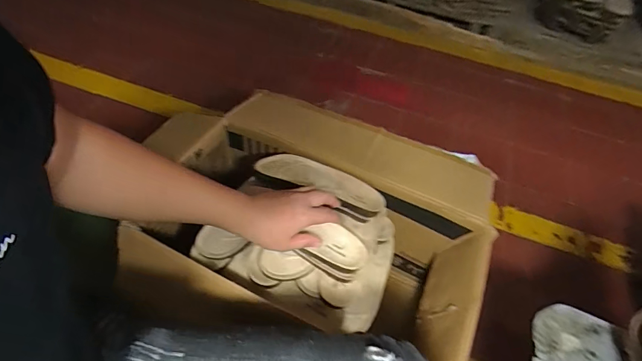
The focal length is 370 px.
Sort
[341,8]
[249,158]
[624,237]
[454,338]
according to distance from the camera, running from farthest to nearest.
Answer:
1. [341,8]
2. [624,237]
3. [249,158]
4. [454,338]

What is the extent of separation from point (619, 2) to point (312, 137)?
182.2 cm

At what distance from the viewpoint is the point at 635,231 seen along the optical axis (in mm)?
1150

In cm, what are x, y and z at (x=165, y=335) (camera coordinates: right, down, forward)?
(-16.1, 16.0, 38.4)

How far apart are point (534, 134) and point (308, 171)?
1049 millimetres

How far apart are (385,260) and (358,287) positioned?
0.152m

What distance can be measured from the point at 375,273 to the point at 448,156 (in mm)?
305

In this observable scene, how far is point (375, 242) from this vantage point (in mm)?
771

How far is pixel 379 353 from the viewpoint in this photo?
0.341m

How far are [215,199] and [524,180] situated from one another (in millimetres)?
1094

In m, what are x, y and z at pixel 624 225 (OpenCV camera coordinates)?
(0.947, 0.140, 1.161)

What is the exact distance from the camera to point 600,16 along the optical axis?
63.70 inches

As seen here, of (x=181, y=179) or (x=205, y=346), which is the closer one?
(x=205, y=346)

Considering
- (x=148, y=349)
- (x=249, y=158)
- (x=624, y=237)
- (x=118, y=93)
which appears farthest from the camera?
(x=118, y=93)

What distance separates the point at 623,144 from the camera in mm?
1407

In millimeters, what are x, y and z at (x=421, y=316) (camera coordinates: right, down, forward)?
(194, 263, 719)

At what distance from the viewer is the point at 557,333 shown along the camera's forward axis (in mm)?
462

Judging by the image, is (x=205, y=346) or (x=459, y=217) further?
(x=459, y=217)

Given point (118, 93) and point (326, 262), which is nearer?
point (326, 262)

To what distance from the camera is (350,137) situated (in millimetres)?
898

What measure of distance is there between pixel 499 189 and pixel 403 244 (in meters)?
0.505

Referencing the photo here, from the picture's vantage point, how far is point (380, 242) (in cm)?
77.8

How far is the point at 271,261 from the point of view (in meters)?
0.666
